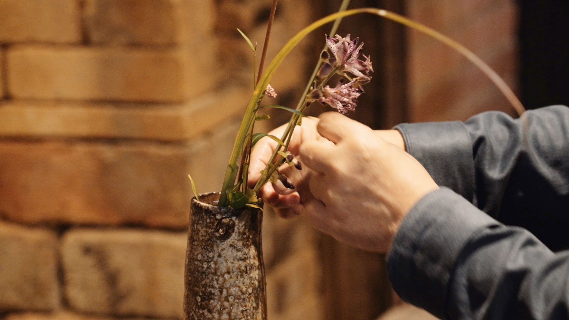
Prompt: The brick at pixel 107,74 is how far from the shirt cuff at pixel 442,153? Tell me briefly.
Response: I'd say 48.8 cm.

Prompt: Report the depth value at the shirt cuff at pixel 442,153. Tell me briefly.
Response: 80.7 cm from the camera.

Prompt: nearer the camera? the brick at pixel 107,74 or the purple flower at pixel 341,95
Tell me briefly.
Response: Should be the purple flower.

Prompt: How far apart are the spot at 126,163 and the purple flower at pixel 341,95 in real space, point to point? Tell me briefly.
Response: approx 57.1 cm

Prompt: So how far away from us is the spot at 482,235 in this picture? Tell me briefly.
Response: I'd say 68.0 cm.

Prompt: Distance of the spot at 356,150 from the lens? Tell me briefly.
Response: It's 71.6 cm away.

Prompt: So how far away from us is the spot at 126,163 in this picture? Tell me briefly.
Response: Somewhere near 117.6 cm.

